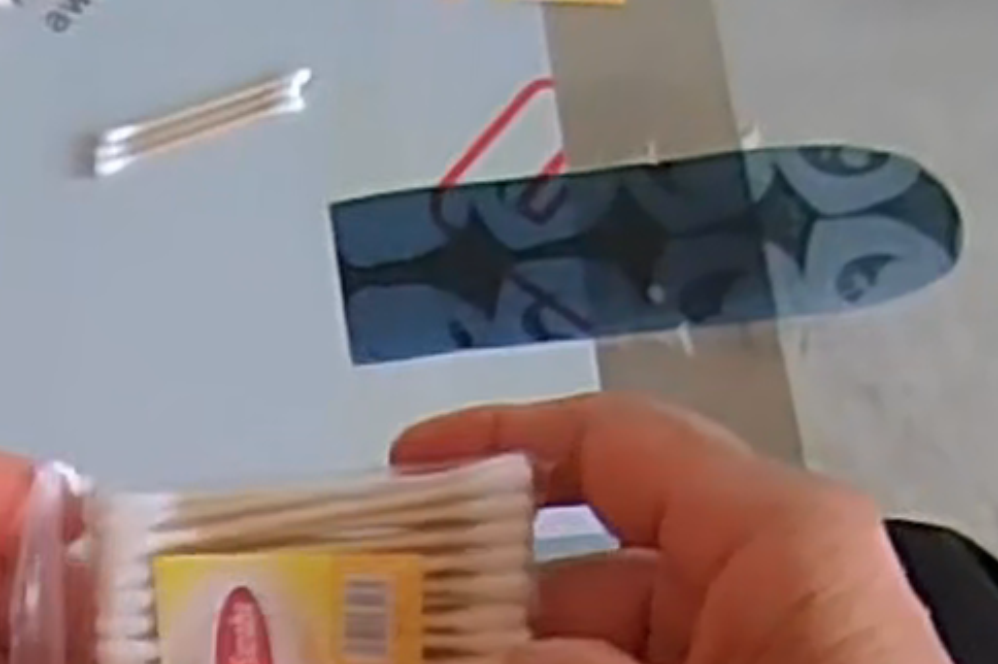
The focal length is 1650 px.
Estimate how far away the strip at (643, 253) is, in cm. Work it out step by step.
Edges: (340, 290), (962, 216)
Actual span ≈ 19.9 cm
Span in the image = sqrt((962 - 340)^2 + (290 - 216)^2) = 626 px
Distance from the camera = focal length * actual span / span in the image = 1650 * 19.9 / 626 = 52.5 cm
